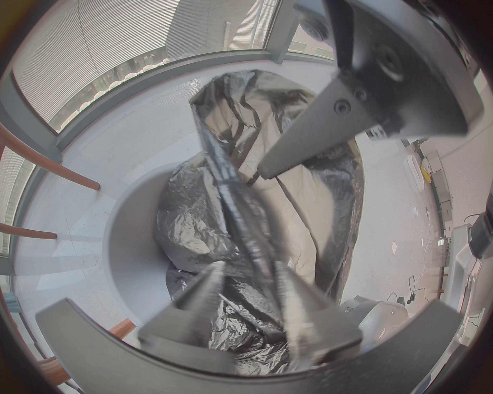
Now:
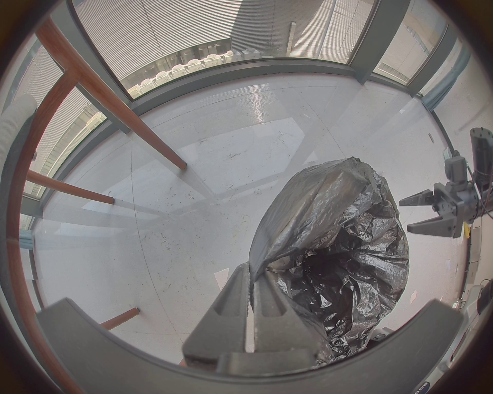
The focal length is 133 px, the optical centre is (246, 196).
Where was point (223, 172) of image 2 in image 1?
[128, 183]
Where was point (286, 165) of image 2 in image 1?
[185, 159]
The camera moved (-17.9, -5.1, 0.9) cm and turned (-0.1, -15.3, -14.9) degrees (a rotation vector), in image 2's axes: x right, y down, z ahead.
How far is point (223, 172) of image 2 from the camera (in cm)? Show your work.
Same point in image 1: (128, 183)
Lens distortion: too large to triangulate
Depth ≈ 41.5 cm
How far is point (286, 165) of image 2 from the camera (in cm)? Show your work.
Same point in image 1: (185, 159)
Lens distortion: too large to triangulate
Depth ≈ 42.1 cm
